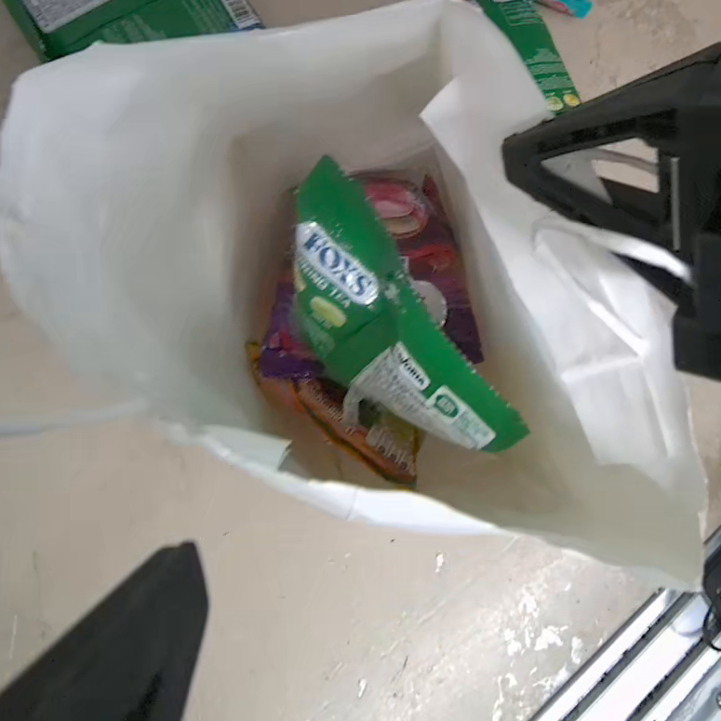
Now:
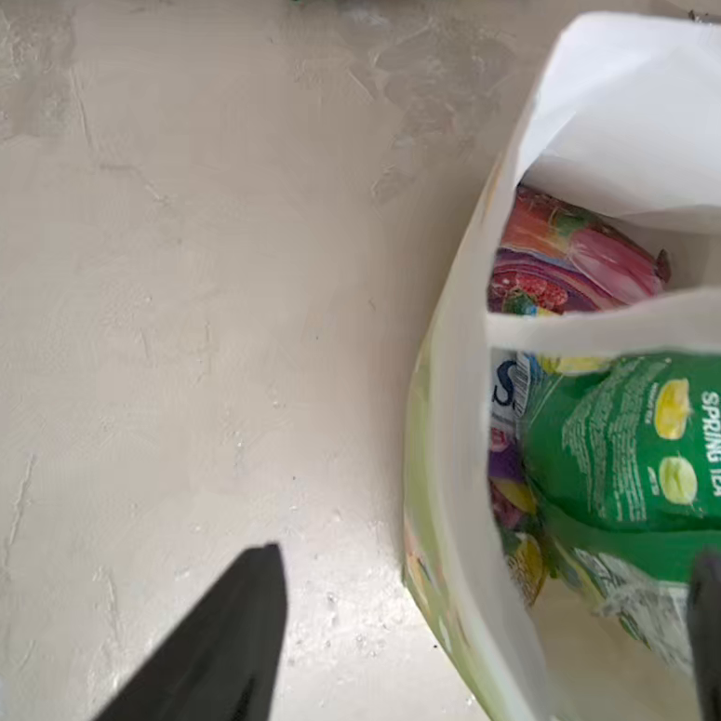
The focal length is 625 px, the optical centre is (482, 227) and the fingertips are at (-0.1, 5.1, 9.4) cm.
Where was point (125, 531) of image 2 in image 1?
[119, 555]
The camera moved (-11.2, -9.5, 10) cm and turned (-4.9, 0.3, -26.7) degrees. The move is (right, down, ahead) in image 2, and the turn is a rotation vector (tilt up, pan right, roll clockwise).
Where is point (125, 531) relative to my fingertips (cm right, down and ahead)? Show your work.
Same point in image 1: (119, 555)
Lens distortion: small
Corrected for the turn = (119, 555) rotated by (4.9, -0.3, 26.7) degrees = (31, 302)
Disparity in y = 302 - 531 = -229 px
Pixels from centre = 302 - 227 = 75 px
Depth = (focal length * move down - pixels from centre * move ahead) / disparity = (625 * (-9.5) - 75 * 10) / (-229) = (-5937.5 - 750) / (-229) = -6687.5 / (-229) = 29.2 cm
Right of the camera ~ -16.7 cm
Down from the camera ~ 13.4 cm
From the fingertips = (right, down, depth) - fingertips = (-16.7, 13.4, 29.2) - (-0.1, 5.1, 9.4) = (-16.6, 8.3, 19.8) cm
If I closed now, would that point be between the fingertips? no
